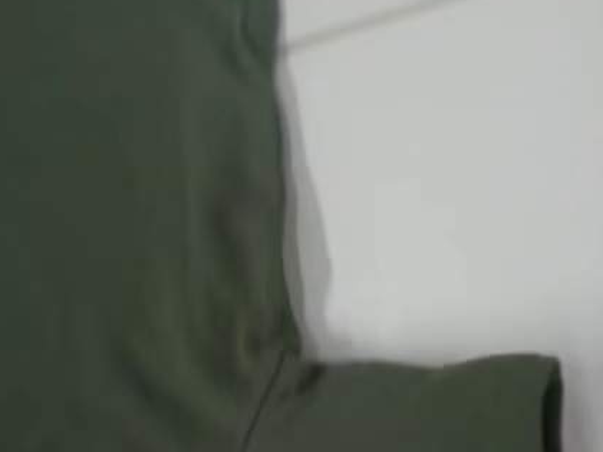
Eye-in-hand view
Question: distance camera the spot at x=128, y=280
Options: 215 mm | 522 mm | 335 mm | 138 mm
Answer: 335 mm

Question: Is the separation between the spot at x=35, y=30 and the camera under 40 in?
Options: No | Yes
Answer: Yes

